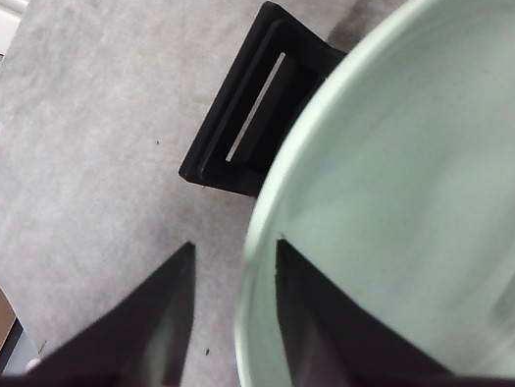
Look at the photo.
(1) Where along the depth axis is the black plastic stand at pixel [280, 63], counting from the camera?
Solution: 10.6 inches
